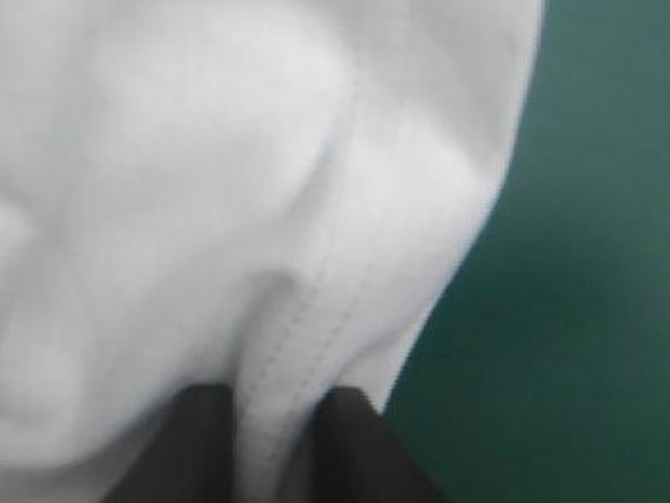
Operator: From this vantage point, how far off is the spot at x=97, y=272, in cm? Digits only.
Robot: 10.9
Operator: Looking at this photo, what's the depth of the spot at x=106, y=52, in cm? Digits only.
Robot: 9.7
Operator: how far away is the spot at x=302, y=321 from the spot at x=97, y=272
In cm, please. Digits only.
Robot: 2.8
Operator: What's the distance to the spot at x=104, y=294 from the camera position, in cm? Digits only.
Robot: 11.0
